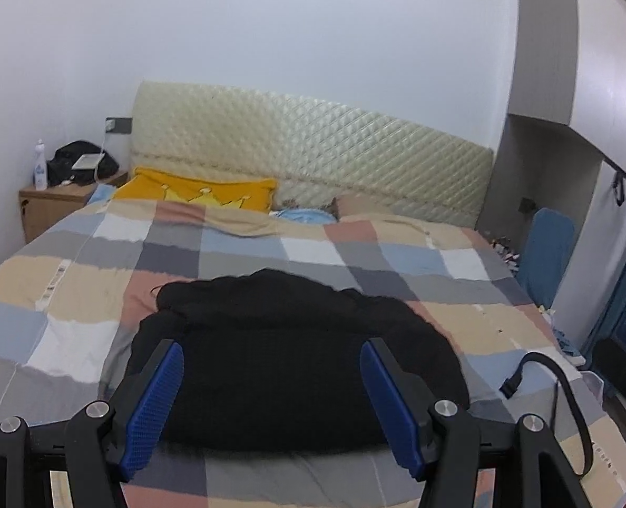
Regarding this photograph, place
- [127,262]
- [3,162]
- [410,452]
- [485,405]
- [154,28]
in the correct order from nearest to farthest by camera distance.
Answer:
[410,452]
[485,405]
[127,262]
[3,162]
[154,28]

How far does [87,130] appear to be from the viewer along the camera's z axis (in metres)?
1.25

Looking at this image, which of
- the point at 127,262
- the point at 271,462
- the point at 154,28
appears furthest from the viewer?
the point at 154,28

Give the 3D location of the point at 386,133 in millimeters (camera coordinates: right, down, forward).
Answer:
(333, -524, 1343)

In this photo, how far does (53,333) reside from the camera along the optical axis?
1.471ft

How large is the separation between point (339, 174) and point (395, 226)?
0.36m

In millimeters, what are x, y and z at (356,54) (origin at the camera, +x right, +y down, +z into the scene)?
(219, -891, 1257)

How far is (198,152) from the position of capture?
4.186 ft

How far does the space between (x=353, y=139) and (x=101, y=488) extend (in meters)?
1.43

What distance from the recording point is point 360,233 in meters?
1.17

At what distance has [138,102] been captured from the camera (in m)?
1.16

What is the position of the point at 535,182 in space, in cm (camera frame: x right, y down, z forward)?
(129.0, -40.4, 152.2)

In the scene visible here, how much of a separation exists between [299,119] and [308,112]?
48 mm

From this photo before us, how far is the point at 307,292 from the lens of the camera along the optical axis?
0.59 meters

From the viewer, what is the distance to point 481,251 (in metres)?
1.24

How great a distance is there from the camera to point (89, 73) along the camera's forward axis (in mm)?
1118

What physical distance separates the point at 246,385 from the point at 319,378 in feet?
0.38

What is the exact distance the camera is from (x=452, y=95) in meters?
1.37

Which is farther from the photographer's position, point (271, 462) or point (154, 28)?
point (154, 28)

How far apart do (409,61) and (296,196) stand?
0.85m

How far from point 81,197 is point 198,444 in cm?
111.4

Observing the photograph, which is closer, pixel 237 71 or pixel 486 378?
pixel 486 378
